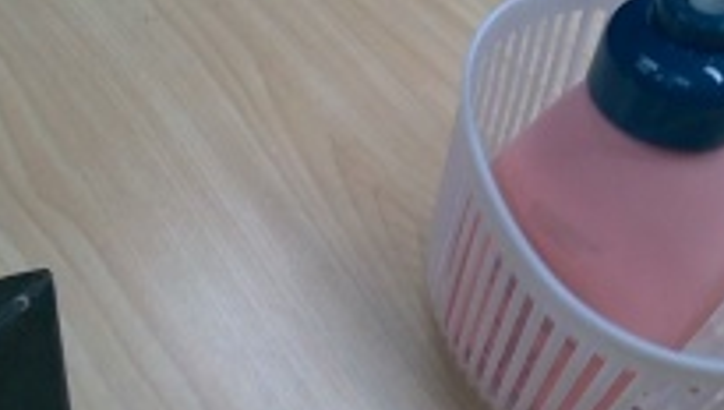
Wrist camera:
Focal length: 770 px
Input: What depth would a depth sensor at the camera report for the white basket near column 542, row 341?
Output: About 18.9 cm
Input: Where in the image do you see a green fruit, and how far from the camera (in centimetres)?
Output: I can't tell, because I don't see any green fruit.
